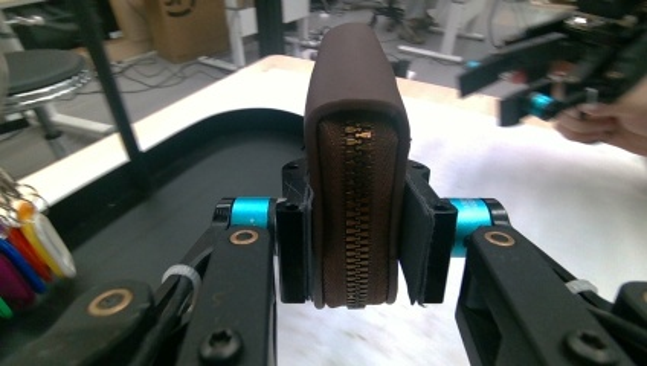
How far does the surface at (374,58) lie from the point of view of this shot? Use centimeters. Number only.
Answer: 9.7
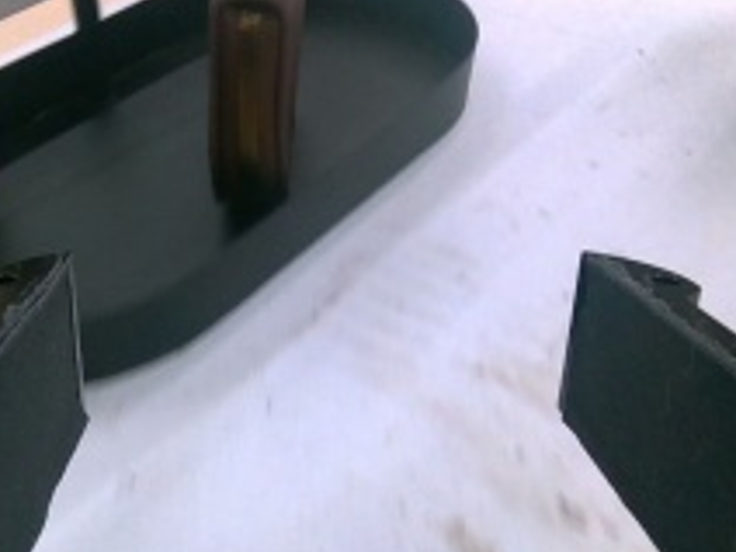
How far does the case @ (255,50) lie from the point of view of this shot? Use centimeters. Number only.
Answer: 24.3
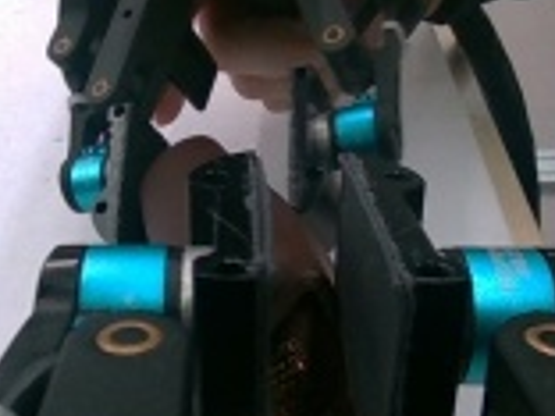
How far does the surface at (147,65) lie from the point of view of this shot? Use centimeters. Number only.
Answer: 20.5
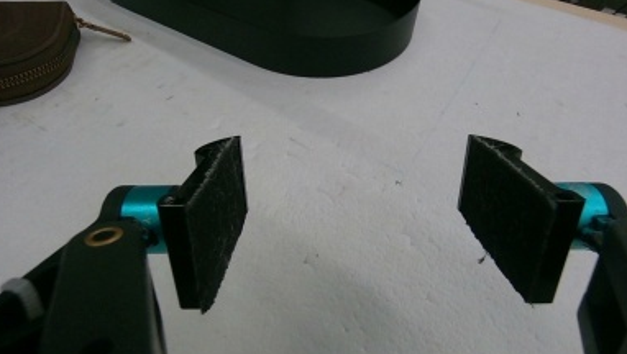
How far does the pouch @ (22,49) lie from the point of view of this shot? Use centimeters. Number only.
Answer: 21.0
